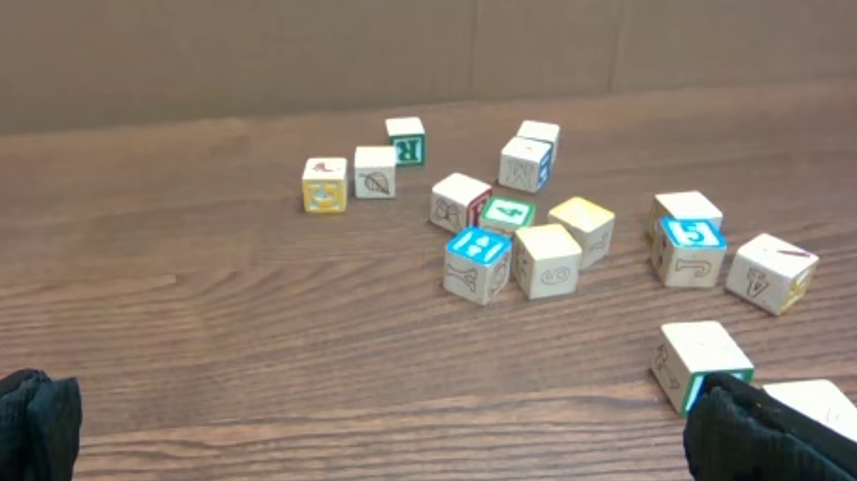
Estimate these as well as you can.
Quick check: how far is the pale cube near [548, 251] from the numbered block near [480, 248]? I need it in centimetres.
3.9

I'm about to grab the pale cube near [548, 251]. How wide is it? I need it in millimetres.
36

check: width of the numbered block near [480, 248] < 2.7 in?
yes

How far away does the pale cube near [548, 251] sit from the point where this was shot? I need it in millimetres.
355

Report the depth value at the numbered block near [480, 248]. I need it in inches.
14.1

